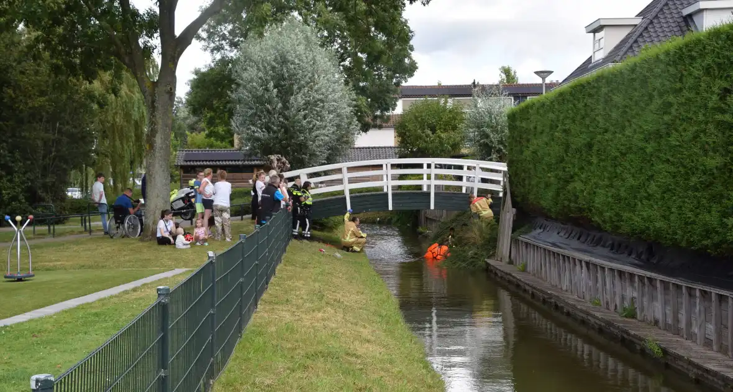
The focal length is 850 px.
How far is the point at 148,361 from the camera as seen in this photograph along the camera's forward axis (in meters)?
4.95

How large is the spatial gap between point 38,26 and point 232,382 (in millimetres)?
16159

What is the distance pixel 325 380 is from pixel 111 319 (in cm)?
308

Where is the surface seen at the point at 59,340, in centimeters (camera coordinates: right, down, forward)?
(-317, 149, 875)

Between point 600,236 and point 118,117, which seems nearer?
point 600,236

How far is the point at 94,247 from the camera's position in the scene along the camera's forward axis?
20016 millimetres

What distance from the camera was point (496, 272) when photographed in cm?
2219

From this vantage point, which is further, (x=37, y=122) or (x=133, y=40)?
(x=37, y=122)

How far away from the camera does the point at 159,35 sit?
73.5 feet

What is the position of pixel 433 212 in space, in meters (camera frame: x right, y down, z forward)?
(2.99, 0.74, 37.84)

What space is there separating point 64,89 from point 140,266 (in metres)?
9.80

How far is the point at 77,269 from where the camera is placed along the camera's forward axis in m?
16.4

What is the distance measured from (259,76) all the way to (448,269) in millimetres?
12441

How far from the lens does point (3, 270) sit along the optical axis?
52.9 ft

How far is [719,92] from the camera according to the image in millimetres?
10547

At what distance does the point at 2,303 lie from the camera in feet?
37.3

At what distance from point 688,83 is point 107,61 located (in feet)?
55.6

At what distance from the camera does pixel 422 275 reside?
22.1 m

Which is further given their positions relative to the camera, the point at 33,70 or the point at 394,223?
the point at 394,223

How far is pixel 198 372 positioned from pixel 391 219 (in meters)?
42.4

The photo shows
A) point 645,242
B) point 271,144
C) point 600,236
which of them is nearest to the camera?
point 645,242

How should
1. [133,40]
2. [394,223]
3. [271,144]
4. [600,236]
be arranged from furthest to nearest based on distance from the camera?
[394,223] > [271,144] > [133,40] > [600,236]

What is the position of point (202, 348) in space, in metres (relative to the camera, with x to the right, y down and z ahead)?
(-1.37, 1.28, 7.10)
